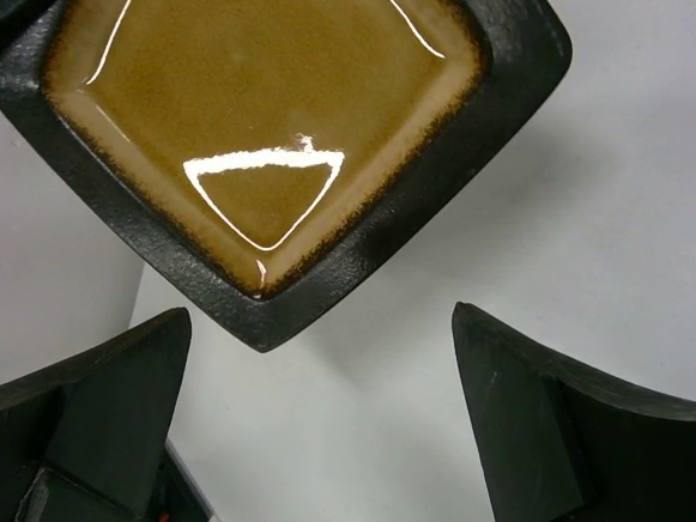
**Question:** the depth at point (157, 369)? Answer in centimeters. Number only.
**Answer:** 12

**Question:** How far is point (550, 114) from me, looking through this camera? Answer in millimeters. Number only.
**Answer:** 243

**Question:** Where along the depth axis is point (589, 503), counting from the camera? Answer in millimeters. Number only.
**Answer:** 71

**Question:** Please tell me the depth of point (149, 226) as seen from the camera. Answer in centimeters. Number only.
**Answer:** 21

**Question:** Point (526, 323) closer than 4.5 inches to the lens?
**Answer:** No

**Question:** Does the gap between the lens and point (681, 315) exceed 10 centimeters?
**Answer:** Yes

